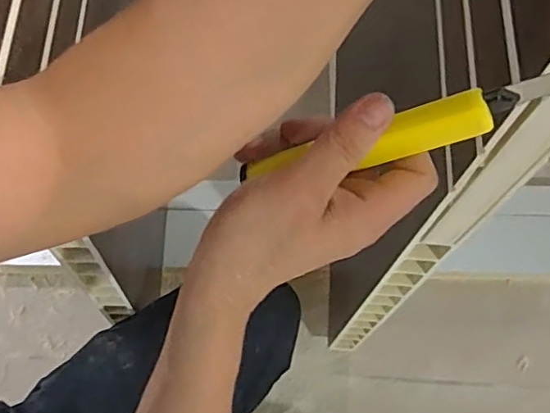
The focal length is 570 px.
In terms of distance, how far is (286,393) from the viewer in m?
0.871

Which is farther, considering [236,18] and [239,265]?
[239,265]

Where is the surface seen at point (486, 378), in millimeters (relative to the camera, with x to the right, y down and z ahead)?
(328, 268, 899)

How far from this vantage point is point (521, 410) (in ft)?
2.882

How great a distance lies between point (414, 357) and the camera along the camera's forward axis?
0.906m

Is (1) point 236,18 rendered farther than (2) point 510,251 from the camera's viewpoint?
No

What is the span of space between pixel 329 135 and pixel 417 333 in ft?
2.324

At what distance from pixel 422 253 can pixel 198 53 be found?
331mm

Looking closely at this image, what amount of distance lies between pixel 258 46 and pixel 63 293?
806mm

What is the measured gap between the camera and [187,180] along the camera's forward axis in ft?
0.887

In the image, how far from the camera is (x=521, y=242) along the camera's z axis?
0.980 metres

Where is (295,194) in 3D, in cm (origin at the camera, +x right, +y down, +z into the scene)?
(1.0, -0.6, 27.7)

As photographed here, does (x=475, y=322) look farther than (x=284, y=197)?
Yes

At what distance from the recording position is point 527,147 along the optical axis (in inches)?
12.70

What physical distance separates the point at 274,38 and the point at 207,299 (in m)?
0.139

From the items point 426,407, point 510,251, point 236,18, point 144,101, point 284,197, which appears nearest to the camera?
point 236,18

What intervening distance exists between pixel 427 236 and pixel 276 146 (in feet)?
0.590

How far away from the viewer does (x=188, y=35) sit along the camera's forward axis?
0.220 metres

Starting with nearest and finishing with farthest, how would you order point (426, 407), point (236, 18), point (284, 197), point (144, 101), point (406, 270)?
point (236, 18), point (144, 101), point (284, 197), point (406, 270), point (426, 407)

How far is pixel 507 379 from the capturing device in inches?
35.55

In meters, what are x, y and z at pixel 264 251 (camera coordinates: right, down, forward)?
(-0.005, 0.023, 0.284)

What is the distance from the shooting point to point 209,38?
0.718ft

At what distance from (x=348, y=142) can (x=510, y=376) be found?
76.1cm
